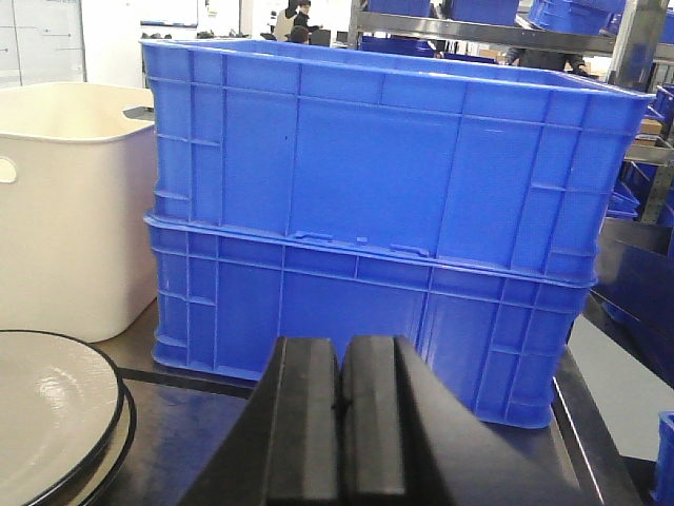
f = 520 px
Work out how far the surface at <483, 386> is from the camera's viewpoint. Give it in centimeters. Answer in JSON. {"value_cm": 50.7}
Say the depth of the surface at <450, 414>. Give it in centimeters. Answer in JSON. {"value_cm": 8.3}
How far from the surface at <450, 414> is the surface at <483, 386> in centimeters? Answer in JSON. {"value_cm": 45.7}
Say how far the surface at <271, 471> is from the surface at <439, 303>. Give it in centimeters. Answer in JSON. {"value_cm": 42.2}
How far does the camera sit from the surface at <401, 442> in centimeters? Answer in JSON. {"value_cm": 8.3}
